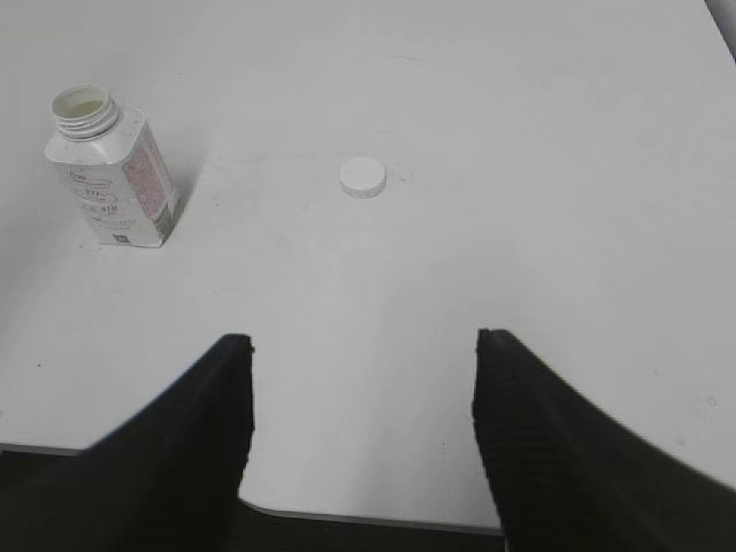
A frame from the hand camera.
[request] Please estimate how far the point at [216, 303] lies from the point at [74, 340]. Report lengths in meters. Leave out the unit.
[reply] 0.100
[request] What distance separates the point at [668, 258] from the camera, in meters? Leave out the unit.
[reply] 0.424
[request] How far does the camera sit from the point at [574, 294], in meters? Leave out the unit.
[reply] 0.408
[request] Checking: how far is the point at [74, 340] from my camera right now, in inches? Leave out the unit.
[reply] 15.7
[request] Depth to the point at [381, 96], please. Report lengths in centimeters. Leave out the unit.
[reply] 55.3
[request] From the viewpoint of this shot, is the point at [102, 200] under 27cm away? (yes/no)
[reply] No.
